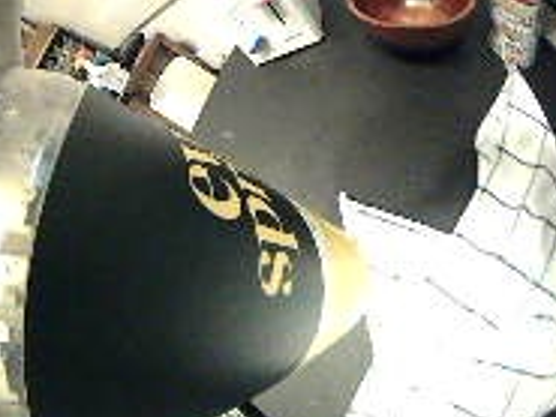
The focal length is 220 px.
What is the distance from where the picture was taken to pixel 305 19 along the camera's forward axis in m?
0.315

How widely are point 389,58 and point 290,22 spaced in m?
0.178

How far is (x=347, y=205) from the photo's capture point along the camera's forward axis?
0.851ft

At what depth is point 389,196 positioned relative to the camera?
0.868 feet

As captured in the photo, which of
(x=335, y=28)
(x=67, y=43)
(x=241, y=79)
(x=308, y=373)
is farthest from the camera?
(x=67, y=43)

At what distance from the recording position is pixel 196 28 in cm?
81.3

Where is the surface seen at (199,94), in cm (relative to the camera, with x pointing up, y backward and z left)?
(49.8, -86.6, 32.7)

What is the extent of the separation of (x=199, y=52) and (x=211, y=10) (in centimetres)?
70.0

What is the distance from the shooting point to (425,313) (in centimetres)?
19.8

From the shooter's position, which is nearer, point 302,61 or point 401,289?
point 401,289

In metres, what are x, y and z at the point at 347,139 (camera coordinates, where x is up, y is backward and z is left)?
(0.097, -0.307, -0.099)

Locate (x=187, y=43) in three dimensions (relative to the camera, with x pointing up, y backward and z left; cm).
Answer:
(87.5, -94.5, 44.6)

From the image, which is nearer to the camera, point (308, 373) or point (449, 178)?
point (449, 178)

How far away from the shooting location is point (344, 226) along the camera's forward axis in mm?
283

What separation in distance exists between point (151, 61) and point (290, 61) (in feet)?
2.824

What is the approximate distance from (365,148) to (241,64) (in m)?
0.376

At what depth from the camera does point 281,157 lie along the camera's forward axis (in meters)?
0.359

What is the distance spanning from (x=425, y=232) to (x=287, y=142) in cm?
23.9

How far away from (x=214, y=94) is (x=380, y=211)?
0.466 meters

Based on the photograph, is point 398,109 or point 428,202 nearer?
point 428,202

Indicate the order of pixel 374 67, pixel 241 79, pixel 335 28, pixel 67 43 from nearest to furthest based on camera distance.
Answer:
1. pixel 374 67
2. pixel 335 28
3. pixel 241 79
4. pixel 67 43

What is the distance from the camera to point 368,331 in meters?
0.238

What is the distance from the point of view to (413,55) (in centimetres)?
27.2
